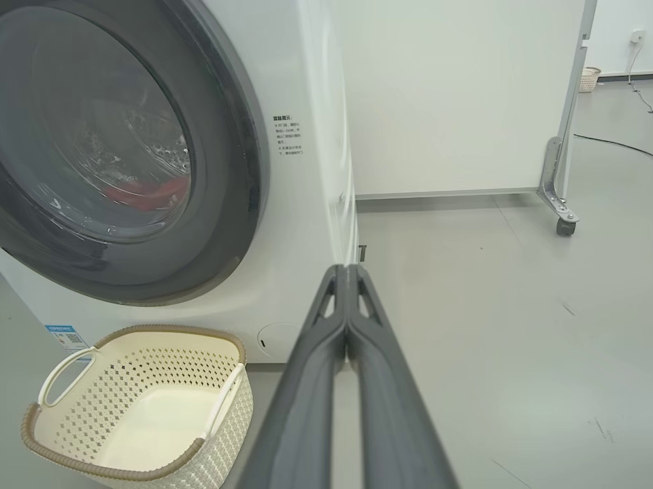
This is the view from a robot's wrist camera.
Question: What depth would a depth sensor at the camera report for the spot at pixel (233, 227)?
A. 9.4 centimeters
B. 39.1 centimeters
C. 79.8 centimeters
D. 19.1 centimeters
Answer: B

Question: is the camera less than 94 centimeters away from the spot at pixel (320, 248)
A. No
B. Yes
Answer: B

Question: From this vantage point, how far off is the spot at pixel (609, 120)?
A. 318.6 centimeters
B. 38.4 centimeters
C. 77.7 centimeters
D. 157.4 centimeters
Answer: D

